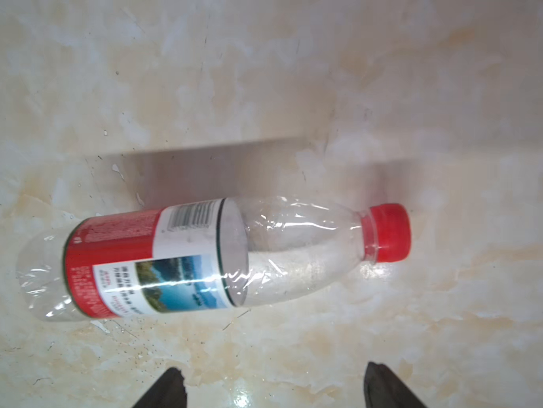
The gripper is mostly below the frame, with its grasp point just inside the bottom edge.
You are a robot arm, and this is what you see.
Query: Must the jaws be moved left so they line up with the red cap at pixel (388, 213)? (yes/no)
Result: No
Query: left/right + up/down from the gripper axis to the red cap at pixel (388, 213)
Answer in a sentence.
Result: It's 0.061 m right and 0.030 m up in the gripper's frame.
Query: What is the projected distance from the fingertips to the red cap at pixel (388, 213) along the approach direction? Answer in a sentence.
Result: In the pointing direction, the distance still to close between the jaws and the red cap at pixel (388, 213) is 0.071 m.
